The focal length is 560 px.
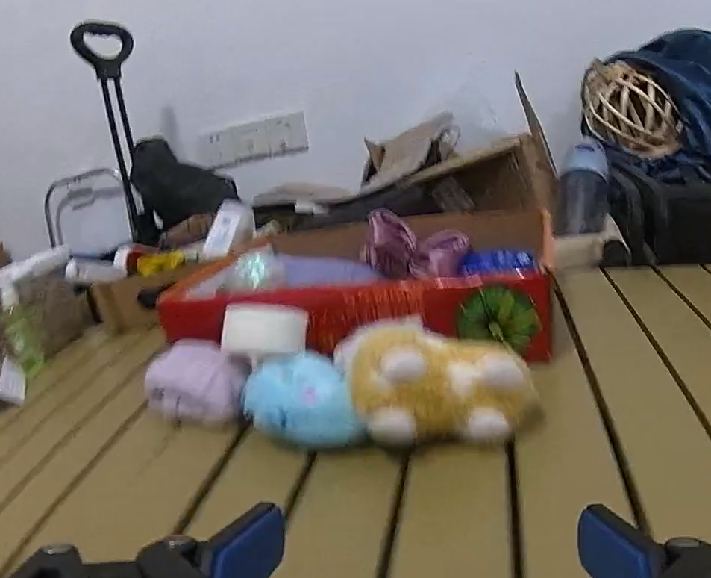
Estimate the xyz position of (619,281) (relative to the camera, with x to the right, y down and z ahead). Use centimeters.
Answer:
(26.1, -1.4, 51.1)

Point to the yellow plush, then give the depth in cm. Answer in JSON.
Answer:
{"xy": [439, 384], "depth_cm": 28.7}

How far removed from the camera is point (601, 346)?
1.257 ft

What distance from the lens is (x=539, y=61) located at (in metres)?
1.016

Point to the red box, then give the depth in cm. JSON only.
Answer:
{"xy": [357, 310], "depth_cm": 40.2}

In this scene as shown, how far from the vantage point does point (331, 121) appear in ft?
3.768

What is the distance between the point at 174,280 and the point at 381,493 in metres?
0.446

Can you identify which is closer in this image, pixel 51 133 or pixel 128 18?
pixel 128 18

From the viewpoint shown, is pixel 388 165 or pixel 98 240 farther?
pixel 98 240

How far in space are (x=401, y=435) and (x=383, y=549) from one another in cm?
6.9

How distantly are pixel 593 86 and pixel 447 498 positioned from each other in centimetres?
90.4

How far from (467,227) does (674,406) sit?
12.96 inches

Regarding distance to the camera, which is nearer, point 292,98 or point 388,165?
point 388,165

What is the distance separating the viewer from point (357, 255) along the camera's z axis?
2.043 feet

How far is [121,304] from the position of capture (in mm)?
663

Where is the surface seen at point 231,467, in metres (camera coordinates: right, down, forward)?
(-0.078, 0.106, 0.321)

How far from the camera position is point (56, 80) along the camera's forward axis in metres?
1.237

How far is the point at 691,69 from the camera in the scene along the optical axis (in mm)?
791

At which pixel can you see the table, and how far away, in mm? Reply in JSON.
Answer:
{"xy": [656, 440], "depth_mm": 262}

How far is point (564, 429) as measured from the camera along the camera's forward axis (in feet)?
0.961
